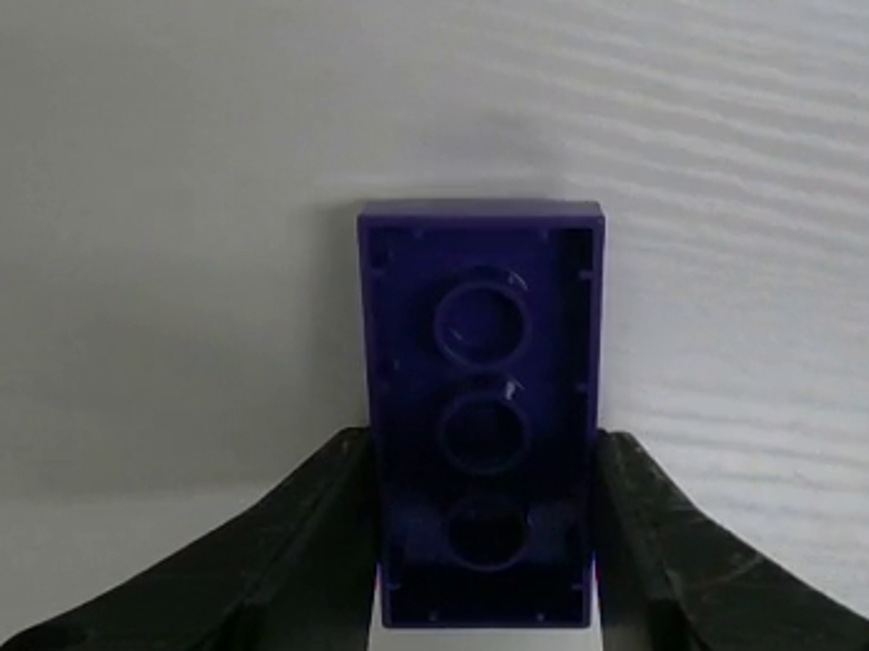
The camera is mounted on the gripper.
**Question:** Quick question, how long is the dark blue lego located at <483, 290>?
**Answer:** around 62 mm

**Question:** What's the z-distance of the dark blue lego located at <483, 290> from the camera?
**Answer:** around 131 mm

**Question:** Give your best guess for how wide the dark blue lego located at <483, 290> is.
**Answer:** around 31 mm

